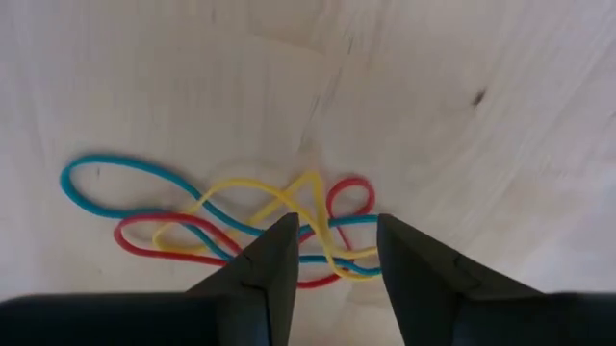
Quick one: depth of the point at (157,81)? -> 0.102 metres
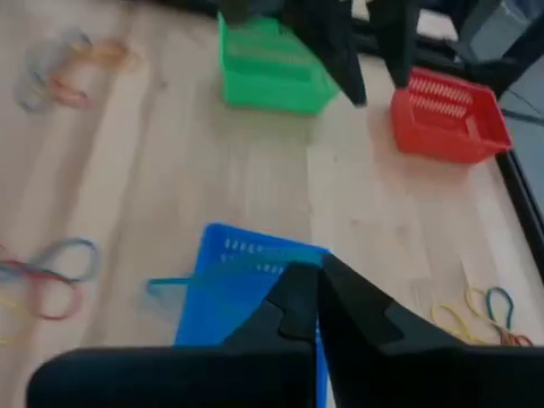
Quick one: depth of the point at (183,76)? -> 0.452 metres
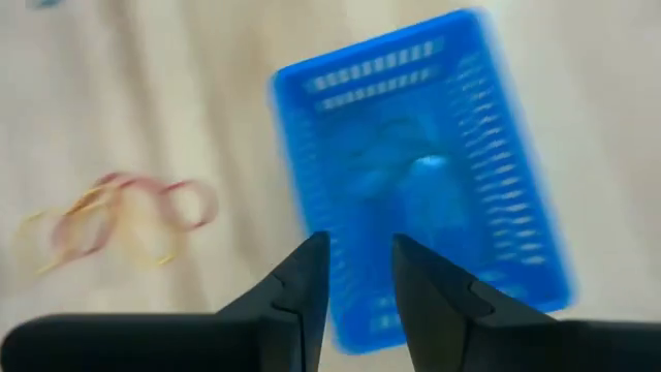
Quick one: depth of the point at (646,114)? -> 0.202 metres
